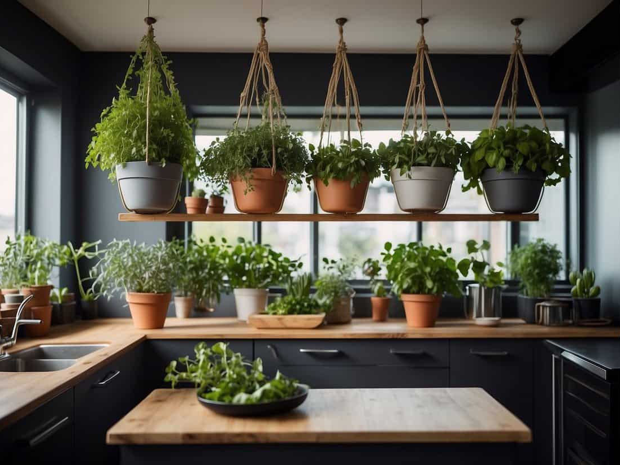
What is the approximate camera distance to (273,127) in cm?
253

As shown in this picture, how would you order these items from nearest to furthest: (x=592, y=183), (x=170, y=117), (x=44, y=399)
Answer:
1. (x=44, y=399)
2. (x=170, y=117)
3. (x=592, y=183)

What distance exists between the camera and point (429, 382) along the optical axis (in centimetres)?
339

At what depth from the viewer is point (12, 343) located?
9.28 feet

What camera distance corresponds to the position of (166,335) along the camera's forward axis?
337 cm

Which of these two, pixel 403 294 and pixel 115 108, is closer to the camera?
pixel 115 108

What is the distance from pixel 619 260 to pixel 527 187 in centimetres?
179

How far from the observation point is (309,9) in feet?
11.1

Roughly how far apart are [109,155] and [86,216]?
5.92 ft

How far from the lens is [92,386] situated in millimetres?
2560

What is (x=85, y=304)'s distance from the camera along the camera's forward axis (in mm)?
3922

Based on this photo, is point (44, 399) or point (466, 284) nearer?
point (44, 399)

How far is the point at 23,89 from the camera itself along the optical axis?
12.1 ft

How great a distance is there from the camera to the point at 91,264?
4.09 meters

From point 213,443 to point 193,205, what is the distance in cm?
168

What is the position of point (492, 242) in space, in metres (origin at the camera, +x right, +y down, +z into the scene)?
(1.34, 0.07, 4.33)

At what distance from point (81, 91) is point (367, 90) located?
1978 millimetres

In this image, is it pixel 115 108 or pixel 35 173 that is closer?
pixel 115 108

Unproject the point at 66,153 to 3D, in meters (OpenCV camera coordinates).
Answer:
(-1.61, -0.53, 3.93)

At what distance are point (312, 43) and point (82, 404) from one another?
2651 mm

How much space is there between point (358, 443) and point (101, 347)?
1.82 metres

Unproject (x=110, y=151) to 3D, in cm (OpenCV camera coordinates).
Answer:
(-82, -33, 243)

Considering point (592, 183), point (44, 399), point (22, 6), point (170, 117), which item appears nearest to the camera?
point (44, 399)
